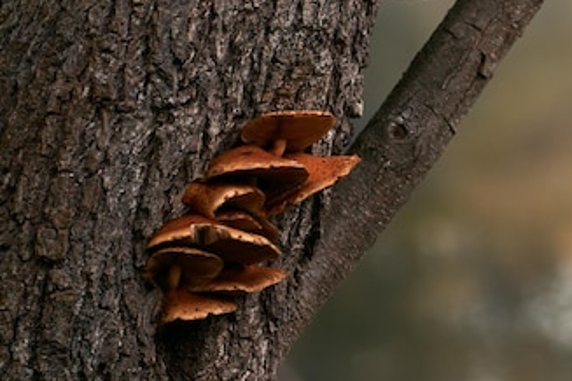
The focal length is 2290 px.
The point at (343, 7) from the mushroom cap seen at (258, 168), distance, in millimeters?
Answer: 132 millimeters.
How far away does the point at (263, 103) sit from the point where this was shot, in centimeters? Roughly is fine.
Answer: 147 centimeters.
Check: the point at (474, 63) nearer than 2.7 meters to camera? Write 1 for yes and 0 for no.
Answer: 1
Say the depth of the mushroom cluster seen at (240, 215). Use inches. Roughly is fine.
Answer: 56 inches.
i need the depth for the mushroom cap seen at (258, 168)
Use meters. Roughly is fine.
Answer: 1.43 meters.
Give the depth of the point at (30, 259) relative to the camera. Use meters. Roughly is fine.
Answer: 1.41 meters.
